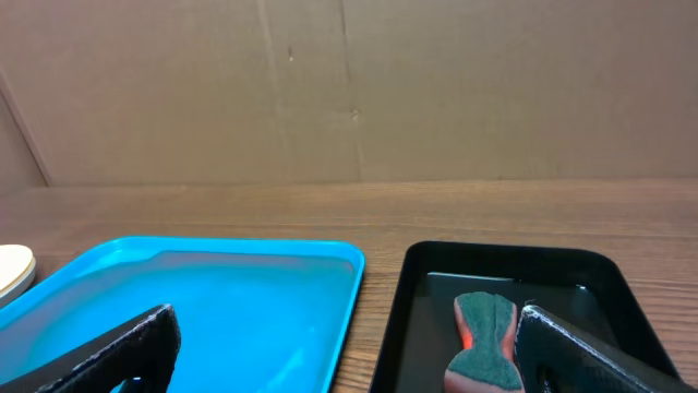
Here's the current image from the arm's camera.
[request] The sponge at <481, 371> sideways from the fingers: how far? (in cm)
[reply] right 9.6
[request] how far ahead along the gripper direction is the sponge at <481, 371>
(in cm) Number only.
[reply] 10.5
[request] in gripper frame, up/down to the sponge at <481, 371>? (in cm)
[reply] down 14.7
